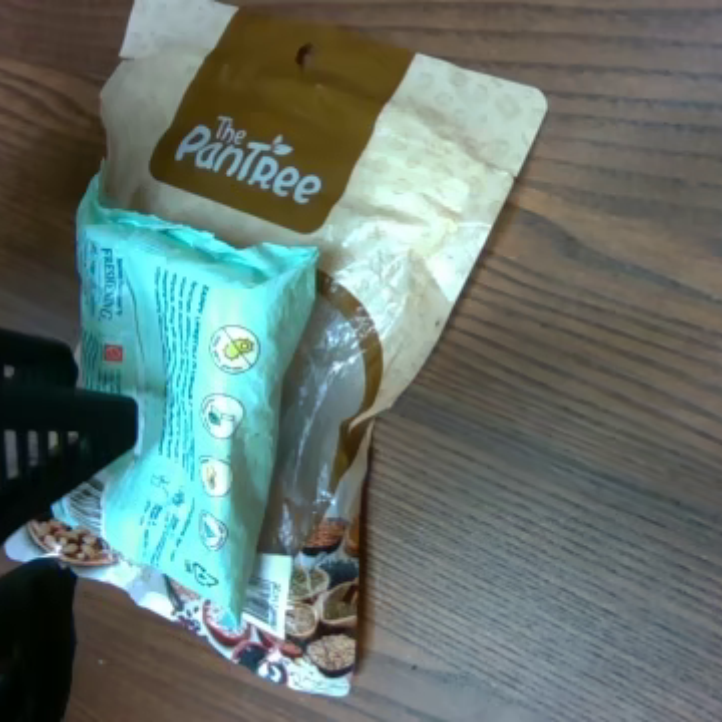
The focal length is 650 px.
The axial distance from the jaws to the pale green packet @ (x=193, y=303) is 3.4 in.
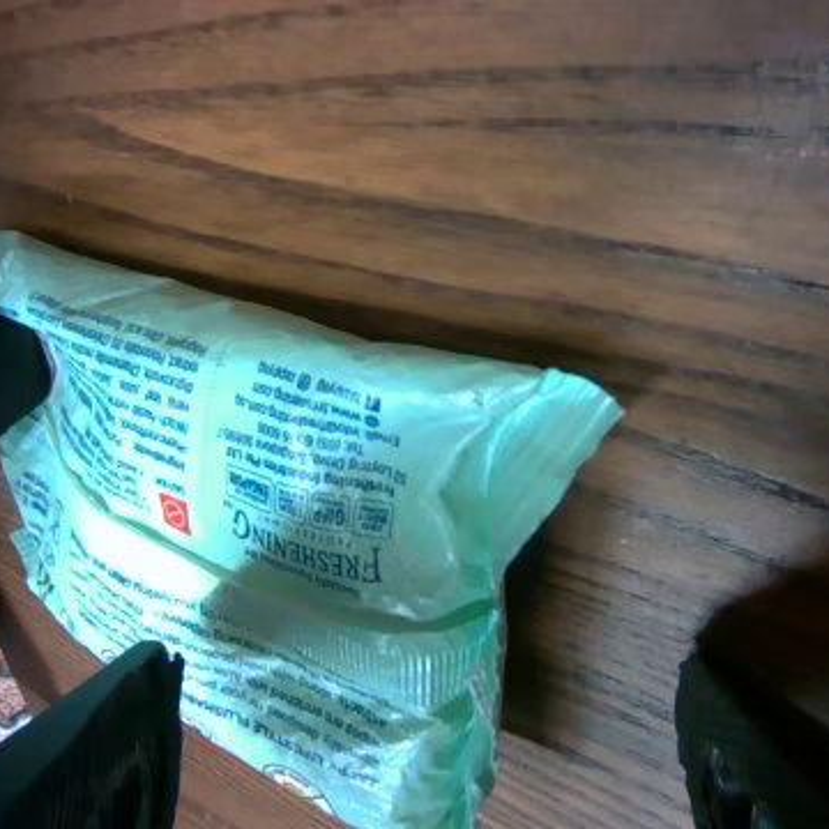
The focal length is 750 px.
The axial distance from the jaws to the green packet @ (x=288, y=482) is 0.4 in.
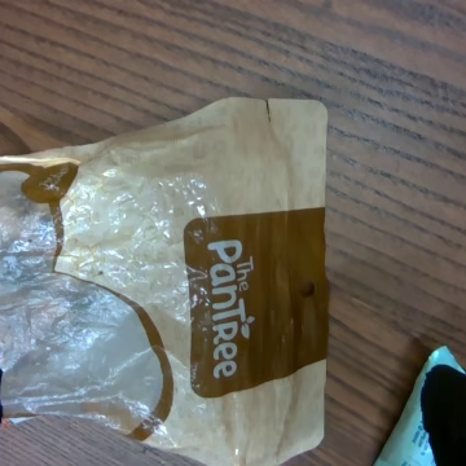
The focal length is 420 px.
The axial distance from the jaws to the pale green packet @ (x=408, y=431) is 1.9 in.
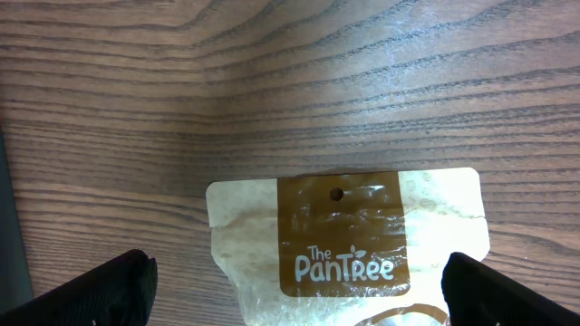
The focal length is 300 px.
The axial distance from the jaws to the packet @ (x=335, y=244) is 2.2 in.
